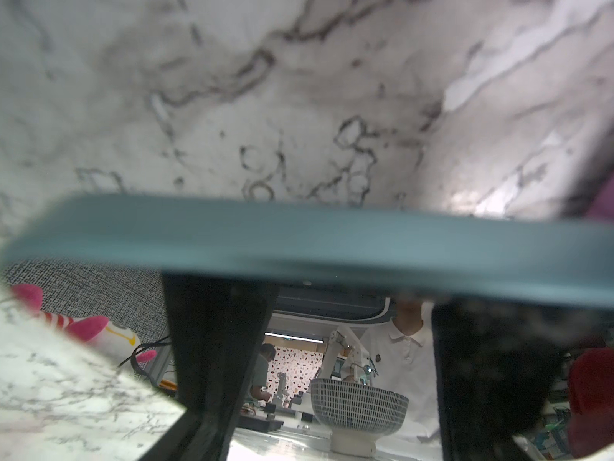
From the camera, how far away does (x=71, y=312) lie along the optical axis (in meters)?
0.079

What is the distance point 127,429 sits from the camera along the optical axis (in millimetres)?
127

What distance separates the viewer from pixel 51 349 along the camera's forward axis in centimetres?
9.0

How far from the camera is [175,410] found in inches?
4.46

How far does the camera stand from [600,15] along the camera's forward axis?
3.2 cm

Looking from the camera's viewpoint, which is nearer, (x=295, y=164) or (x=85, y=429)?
(x=295, y=164)

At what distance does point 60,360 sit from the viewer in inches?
3.70

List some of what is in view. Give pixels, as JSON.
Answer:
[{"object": "teal-edged phone", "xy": [312, 239]}]

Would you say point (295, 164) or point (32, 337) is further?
point (32, 337)

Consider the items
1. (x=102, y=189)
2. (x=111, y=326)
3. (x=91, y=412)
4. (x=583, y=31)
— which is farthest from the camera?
(x=91, y=412)

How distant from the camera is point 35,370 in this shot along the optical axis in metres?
0.099

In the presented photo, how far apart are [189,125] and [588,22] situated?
0.061m

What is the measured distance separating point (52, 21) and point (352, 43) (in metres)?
0.042

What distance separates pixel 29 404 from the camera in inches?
4.53

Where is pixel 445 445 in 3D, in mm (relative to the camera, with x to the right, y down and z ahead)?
(39, 56, 68)

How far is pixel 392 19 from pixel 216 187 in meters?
0.039

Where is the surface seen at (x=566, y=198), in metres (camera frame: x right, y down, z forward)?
(0.051, -0.006, 0.046)
